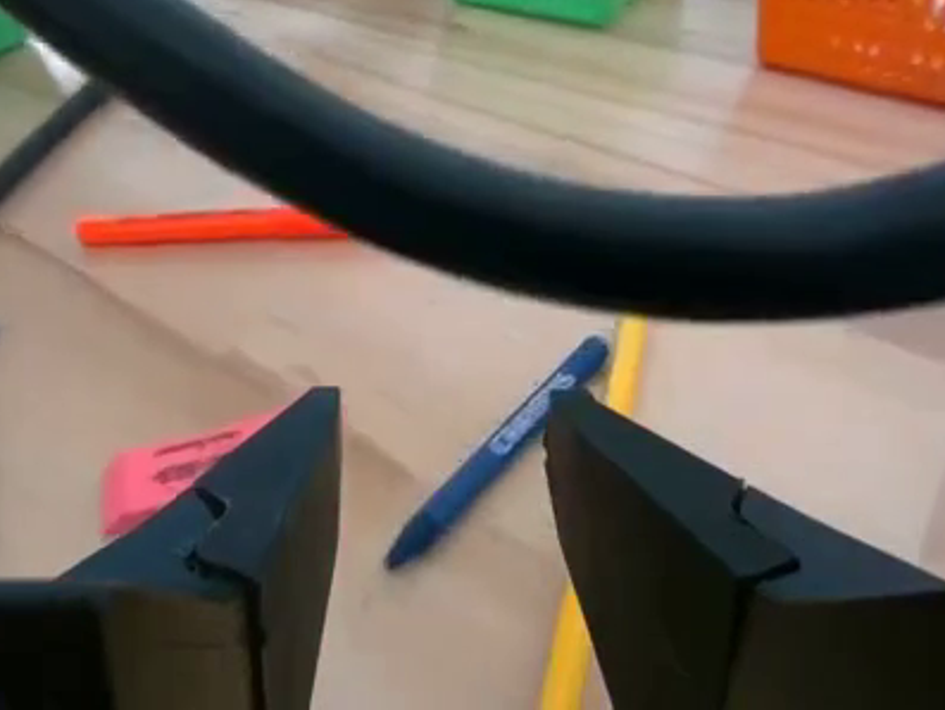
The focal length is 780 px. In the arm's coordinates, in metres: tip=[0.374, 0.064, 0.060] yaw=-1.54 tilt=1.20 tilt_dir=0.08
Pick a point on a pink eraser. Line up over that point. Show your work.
Pink eraser: pixel (155, 470)
Where the gripper would land: (472, 654)
Gap right in the picture ≈ -0.076 m
Gap up in the picture ≈ 0.045 m
Picture right, in the arm's axes = (cos(yaw), sin(yaw)) = (cos(-1.54), sin(-1.54)) = (0.031, -1.000)
Picture up, in the arm's axes = (-sin(yaw), cos(yaw)) = (1.000, 0.031)
Move = gap right * picture right + gap up * picture up = -0.076 * (0.031, -1.000) + 0.045 * (1.000, 0.031) = (0.043, 0.077) m
Goal = tip + move = (0.374, 0.064) + (0.043, 0.077) = (0.417, 0.141) m
Distance to move = sqrt(0.043^2 + 0.077^2) = 0.088 m
Lined up already (within 0.02 m)? 0.088 >= 0.02, so no
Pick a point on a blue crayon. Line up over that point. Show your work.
Blue crayon: pixel (484, 468)
Where the gripper would land: (472, 654)
Gap right in the picture ≈ 0.006 m
Gap up in the picture ≈ 0.044 m
Picture right, in the arm's axes = (cos(yaw), sin(yaw)) = (cos(-1.54), sin(-1.54)) = (0.031, -1.000)
Picture up, in the arm's axes = (-sin(yaw), cos(yaw)) = (1.000, 0.031)
Move = gap right * picture right + gap up * picture up = 0.006 * (0.031, -1.000) + 0.044 * (1.000, 0.031) = (0.044, -0.005) m
Goal = tip + move = (0.374, 0.064) + (0.044, -0.005) = (0.418, 0.059) m
Distance to move = sqrt(0.044^2 + (-0.005)^2) = 0.044 m
Lined up already (within 0.02 m)? 0.044 >= 0.02, so no
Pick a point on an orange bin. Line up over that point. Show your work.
Orange bin: pixel (927, 29)
Where the gripper would land: (472, 654)
Gap right in the picture ≈ 0.189 m
Gap up in the picture ≈ 0.208 m
Picture right, in the arm's axes = (cos(yaw), sin(yaw)) = (cos(-1.54), sin(-1.54)) = (0.031, -1.000)
Picture up, in the arm's axes = (-sin(yaw), cos(yaw)) = (1.000, 0.031)
Move = gap right * picture right + gap up * picture up = 0.189 * (0.031, -1.000) + 0.208 * (1.000, 0.031) = (0.214, -0.183) m
Goal = tip + move = (0.374, 0.064) + (0.214, -0.183) = (0.588, -0.119) m
Distance to move = sqrt(0.214^2 + (-0.183)^2) = 0.282 m
Lined up already (within 0.02 m)? 0.282 >= 0.02, so no
